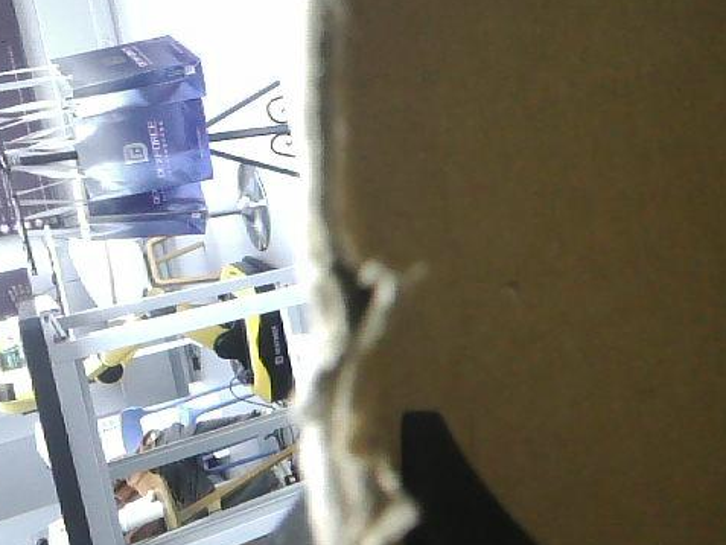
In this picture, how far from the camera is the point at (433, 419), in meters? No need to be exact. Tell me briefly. Relative to the camera, the point at (433, 419) sits at a depth of 0.11m.
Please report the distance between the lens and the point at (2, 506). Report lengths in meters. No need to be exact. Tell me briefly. The point at (2, 506) lies at roughly 3.87m from the camera.
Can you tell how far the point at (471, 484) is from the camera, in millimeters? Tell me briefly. In this image, the depth of the point at (471, 484) is roughly 92mm.
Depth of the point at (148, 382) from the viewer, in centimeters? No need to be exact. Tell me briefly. From where the picture was taken, the point at (148, 382) is about 380cm away.
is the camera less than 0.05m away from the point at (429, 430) no
